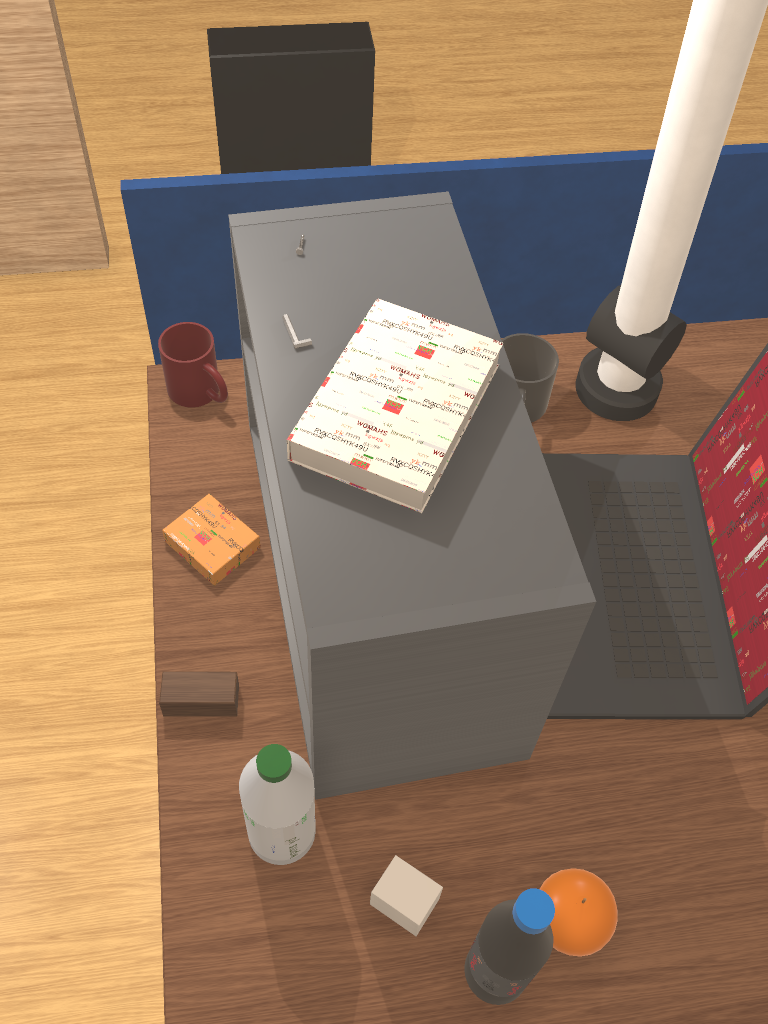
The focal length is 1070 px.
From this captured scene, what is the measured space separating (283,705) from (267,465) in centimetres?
25.9

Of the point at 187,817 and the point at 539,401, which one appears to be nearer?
the point at 187,817

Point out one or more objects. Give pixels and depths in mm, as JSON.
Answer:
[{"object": "block", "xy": [405, 895], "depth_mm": 1003}, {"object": "box", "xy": [211, 539], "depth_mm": 1233}]

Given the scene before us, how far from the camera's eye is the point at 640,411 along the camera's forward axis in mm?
1376

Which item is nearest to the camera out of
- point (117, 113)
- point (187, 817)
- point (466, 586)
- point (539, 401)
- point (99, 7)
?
point (466, 586)

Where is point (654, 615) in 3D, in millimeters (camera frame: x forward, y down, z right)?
(1217, 117, 306)

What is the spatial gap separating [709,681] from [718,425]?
1.012 ft

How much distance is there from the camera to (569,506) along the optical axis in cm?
129.8

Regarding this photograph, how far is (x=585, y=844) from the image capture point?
3.548ft

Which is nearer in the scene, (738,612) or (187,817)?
(187,817)

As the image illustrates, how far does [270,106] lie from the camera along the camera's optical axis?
2.536 m

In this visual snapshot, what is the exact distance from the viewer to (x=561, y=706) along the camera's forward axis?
3.777ft

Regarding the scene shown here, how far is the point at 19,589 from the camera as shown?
2.226 meters

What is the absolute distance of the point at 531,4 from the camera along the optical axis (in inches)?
138.35

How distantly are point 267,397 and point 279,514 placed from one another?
0.530ft

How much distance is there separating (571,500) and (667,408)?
0.215m

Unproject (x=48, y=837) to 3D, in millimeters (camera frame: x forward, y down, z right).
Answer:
(1945, 589, -607)

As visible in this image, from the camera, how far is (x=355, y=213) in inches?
42.87
